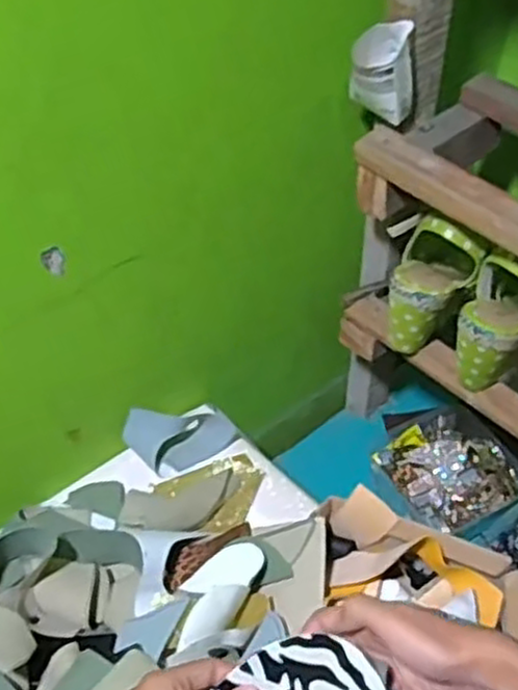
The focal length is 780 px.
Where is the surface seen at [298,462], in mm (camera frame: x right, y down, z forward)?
(56, 167, 1072)

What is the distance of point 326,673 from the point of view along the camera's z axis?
45.9cm

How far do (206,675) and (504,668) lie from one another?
0.184 meters

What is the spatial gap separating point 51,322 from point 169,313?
13.5cm

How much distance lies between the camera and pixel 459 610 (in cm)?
62.8

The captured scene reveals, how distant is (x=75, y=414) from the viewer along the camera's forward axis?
0.789 m

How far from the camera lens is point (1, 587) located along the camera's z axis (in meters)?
0.708

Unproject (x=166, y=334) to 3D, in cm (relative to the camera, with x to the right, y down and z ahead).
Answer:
(-9.1, -0.6, 82.3)

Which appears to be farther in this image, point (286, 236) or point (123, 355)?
point (286, 236)

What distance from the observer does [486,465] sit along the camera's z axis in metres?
0.943

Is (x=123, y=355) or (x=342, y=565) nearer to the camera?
(x=342, y=565)

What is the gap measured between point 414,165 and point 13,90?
1.096 ft

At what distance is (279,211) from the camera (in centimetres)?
85.1

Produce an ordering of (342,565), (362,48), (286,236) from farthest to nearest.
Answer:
(286,236)
(362,48)
(342,565)

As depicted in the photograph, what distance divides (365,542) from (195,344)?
0.297 meters

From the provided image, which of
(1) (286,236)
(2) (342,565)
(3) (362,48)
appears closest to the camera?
(2) (342,565)

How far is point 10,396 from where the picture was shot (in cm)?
72.2

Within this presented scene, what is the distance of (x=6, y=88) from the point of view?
1.907 ft

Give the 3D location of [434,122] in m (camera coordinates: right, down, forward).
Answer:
(0.181, -0.222, 0.819)

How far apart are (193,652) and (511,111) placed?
605 millimetres

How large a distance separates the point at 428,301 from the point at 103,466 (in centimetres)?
38.5

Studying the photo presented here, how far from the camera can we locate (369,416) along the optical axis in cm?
109.4
